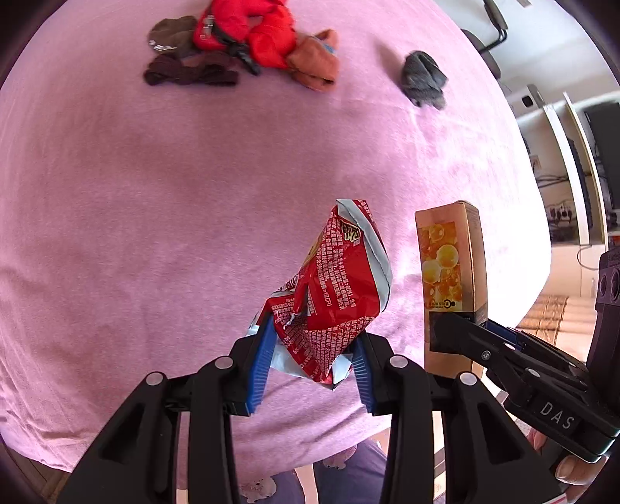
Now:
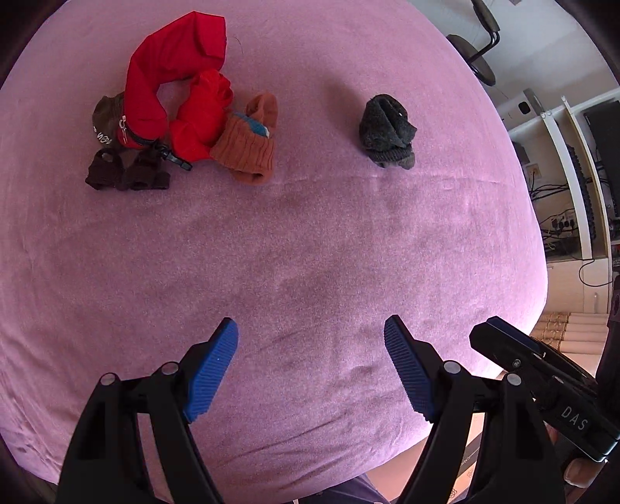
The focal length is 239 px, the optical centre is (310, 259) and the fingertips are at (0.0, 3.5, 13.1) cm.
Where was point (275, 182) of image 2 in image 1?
[335, 98]
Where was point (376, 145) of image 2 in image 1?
[416, 84]
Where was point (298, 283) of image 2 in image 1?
[357, 179]
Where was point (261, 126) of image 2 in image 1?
[331, 48]
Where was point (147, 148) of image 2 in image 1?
[226, 47]
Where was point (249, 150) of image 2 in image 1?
[322, 61]
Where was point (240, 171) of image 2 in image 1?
[312, 76]
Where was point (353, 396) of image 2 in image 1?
[406, 307]
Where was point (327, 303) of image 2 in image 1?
[384, 201]
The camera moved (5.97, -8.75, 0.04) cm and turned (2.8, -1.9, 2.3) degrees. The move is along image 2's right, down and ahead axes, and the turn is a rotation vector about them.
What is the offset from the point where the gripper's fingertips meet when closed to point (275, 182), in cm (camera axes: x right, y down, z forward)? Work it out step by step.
Same point in image 1: (335, 98)
Lens distortion: too large to triangulate
Estimated depth: about 21.4 cm
Right of the camera: about -3.3 cm
Down from the camera: about -7.2 cm
From the fingertips = (right, down, depth) - fingertips = (-3.3, -7.2, 21.4) - (0.0, 3.5, 13.1) = (-3.3, -10.7, 8.3) cm
Between the fingers? no
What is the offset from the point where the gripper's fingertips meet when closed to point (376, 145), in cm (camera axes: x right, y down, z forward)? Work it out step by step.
Same point in image 1: (416, 84)
Lens distortion: too large to triangulate
Estimated depth: about 21.7 cm
Right of the camera: about 6.6 cm
Down from the camera: about -11.6 cm
From the fingertips = (right, down, depth) - fingertips = (6.6, -11.6, 21.7) - (0.0, 3.5, 13.1) = (6.6, -15.1, 8.6) cm
Between the fingers? no
